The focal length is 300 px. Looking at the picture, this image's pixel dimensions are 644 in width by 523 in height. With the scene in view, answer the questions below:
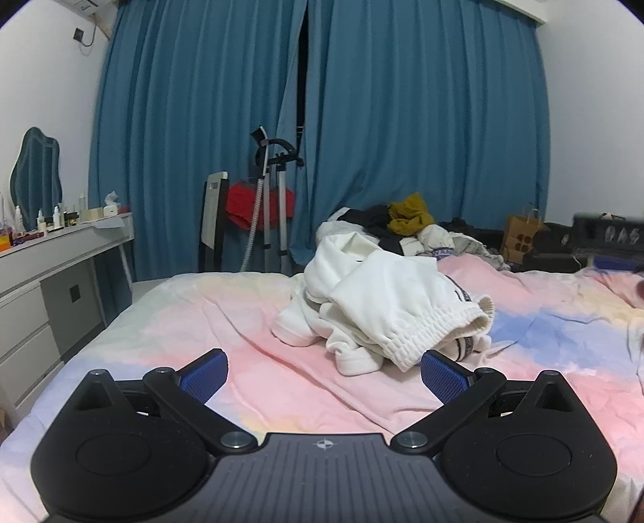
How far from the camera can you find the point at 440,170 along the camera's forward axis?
66.51 inches

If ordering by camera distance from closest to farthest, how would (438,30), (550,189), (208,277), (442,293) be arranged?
(442,293) → (208,277) → (438,30) → (550,189)

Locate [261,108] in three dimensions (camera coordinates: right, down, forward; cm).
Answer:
(-39.6, -102.9, 159.2)

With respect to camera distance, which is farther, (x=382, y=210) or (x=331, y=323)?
(x=382, y=210)

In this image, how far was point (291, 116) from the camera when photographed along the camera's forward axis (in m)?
1.615

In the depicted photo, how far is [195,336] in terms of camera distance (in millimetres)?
473

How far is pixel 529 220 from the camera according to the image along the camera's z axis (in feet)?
5.024

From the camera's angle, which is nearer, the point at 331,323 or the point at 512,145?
the point at 331,323

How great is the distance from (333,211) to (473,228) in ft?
2.773

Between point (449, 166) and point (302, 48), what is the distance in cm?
119.9

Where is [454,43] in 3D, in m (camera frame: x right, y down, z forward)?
(0.845, -1.556, 1.405)

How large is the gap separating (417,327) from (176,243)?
176.4 cm

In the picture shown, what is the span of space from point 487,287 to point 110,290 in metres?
2.200

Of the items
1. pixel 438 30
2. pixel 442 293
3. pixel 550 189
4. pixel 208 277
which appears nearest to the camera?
pixel 442 293

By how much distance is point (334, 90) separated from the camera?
1541 millimetres

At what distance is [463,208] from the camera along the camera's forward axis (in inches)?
68.08

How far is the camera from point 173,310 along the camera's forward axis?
1.795 feet

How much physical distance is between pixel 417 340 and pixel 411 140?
5.269 ft

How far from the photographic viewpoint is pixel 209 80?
4.904 feet

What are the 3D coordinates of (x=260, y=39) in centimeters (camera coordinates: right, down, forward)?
(-42.2, -152.0, 144.0)

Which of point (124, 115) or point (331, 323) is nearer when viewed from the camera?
point (331, 323)

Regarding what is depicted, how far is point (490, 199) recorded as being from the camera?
1.717 meters

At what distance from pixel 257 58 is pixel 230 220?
1059 mm
